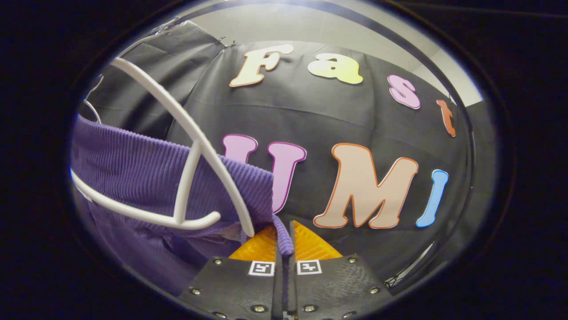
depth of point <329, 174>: 393 mm
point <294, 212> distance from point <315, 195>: 89 mm
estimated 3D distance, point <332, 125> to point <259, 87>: 324 mm
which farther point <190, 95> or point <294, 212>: Point <190, 95>
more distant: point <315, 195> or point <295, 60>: Point <295, 60>
